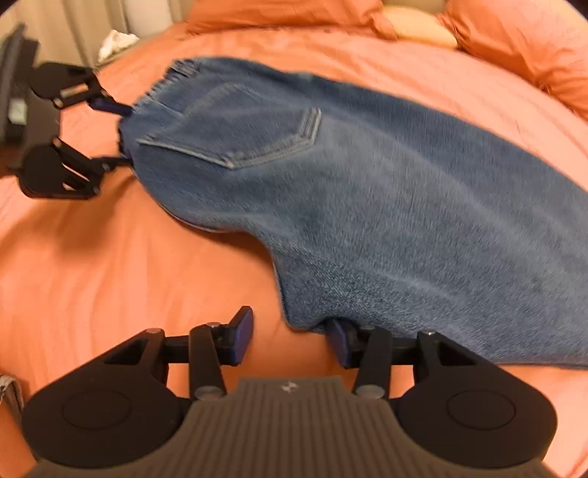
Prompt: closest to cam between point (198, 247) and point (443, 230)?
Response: point (443, 230)

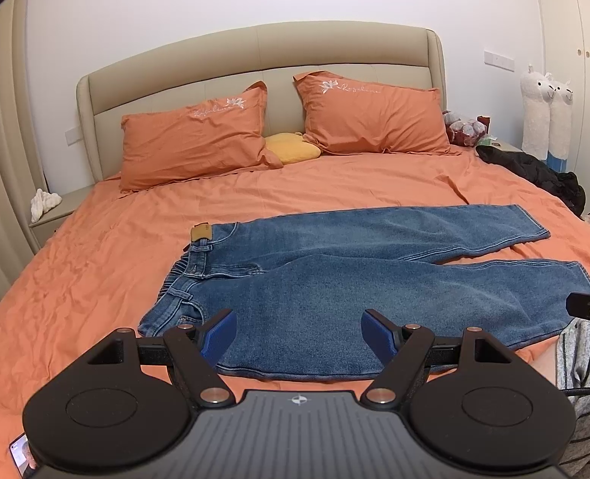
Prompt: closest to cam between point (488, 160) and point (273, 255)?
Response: point (273, 255)

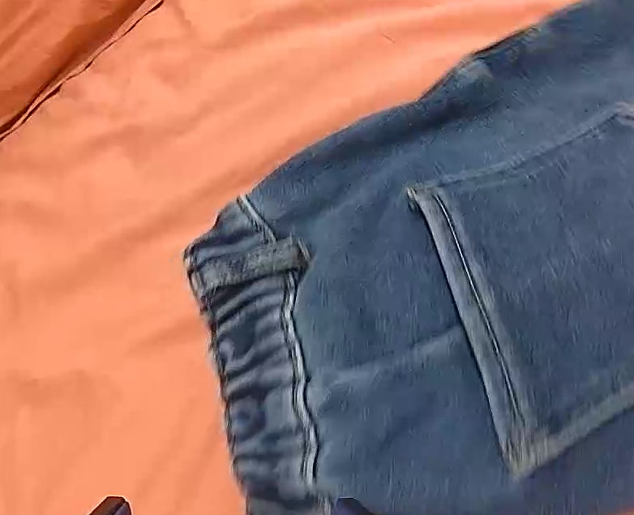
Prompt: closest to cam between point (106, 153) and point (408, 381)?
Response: point (408, 381)

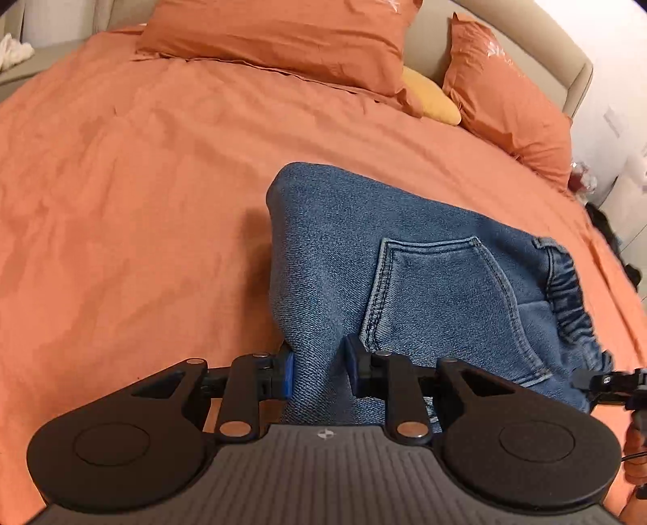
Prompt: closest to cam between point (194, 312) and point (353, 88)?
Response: point (194, 312)

